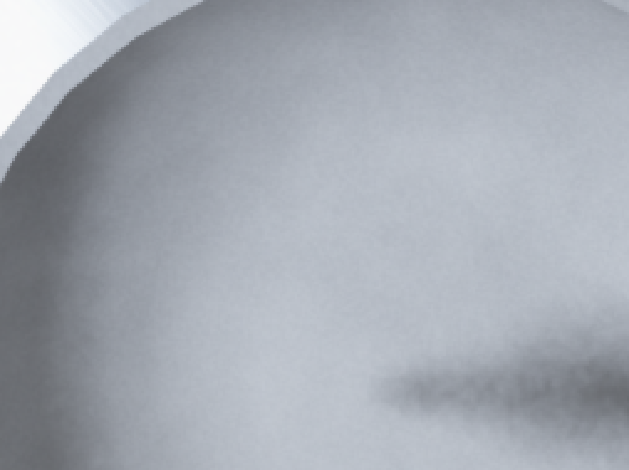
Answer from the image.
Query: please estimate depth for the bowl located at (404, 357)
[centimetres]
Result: 16.5 cm
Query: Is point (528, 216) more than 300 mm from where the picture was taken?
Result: No
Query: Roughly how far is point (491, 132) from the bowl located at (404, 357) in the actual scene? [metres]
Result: 0.043 m
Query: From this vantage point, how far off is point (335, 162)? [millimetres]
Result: 158 mm
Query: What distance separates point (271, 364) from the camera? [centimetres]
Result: 16.8 cm
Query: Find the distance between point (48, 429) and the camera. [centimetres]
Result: 15.8 cm
